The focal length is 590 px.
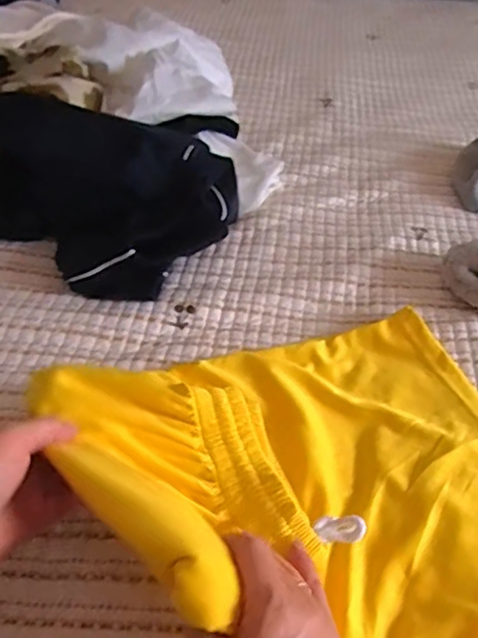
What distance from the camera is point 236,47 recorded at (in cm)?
120.2

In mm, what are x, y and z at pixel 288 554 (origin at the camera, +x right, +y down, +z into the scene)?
(32, 151, 376)

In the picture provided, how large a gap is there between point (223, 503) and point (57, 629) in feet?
0.443

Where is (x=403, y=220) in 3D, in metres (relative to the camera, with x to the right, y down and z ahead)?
(0.213, -0.127, 0.752)

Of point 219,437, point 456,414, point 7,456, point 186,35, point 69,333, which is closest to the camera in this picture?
point 7,456

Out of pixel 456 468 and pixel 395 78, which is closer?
pixel 456 468

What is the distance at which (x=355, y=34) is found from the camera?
1304mm

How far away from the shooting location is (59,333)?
594 mm

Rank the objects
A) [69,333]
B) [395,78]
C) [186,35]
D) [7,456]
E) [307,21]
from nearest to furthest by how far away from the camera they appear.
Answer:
1. [7,456]
2. [69,333]
3. [186,35]
4. [395,78]
5. [307,21]

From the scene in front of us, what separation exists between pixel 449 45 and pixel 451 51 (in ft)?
0.137

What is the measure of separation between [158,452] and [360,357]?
23.2 centimetres

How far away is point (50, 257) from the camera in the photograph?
687mm

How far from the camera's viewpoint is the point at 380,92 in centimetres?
107.4

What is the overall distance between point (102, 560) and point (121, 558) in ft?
0.044

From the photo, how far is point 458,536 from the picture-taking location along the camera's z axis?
1.377 ft

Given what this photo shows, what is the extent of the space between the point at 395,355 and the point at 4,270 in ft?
1.407

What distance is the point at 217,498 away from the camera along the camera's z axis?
41.9 cm

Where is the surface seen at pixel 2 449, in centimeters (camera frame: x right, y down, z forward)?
(-13.8, 7.7, 36.1)

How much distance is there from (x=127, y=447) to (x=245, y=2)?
130.3 cm

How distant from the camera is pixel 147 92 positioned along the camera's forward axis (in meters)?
0.805

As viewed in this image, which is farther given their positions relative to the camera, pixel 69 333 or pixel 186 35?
pixel 186 35

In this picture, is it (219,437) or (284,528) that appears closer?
(284,528)

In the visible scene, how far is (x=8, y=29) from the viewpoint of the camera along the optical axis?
91.2 centimetres
